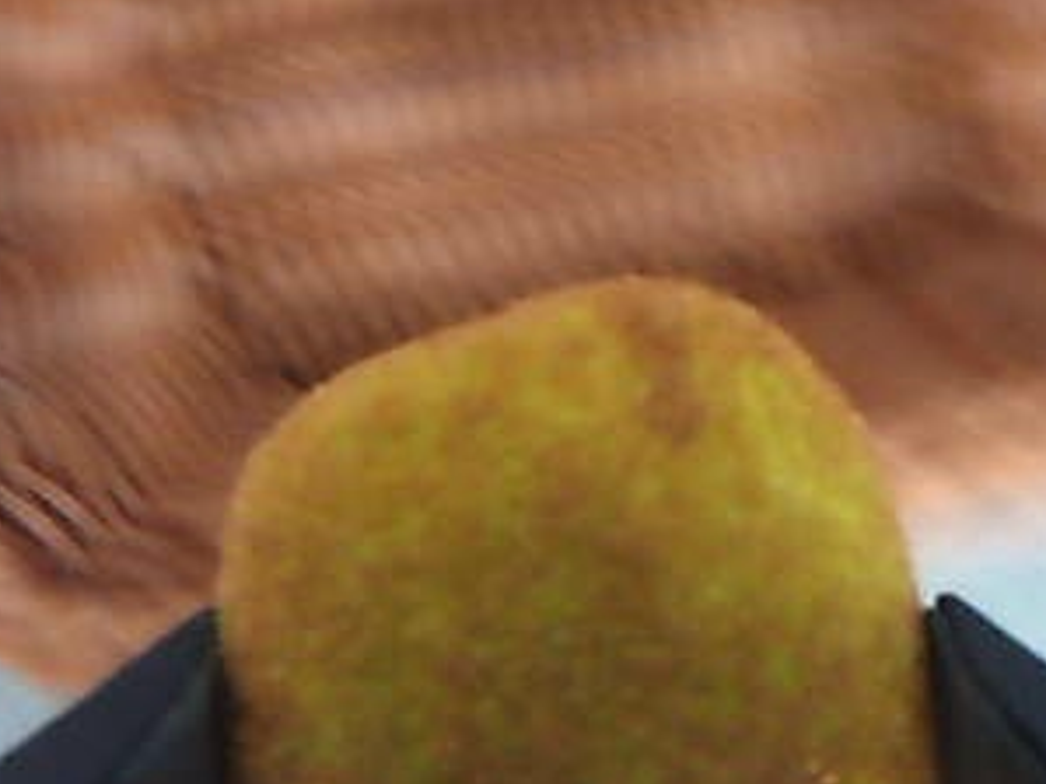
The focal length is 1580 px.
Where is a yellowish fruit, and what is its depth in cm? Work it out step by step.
Pixel: (582, 705)
Edges: (237, 729), (920, 678)
Span in the image = sqrt((920 - 237)**2 + (729 - 678)**2) = 685 px
Real span ~ 4.8 cm
Depth = focal length * real span / span in the image = 1580 * 4.8 / 685 = 11.1 cm
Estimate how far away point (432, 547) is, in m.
0.109
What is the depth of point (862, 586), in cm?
11.2
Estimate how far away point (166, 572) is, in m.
0.214
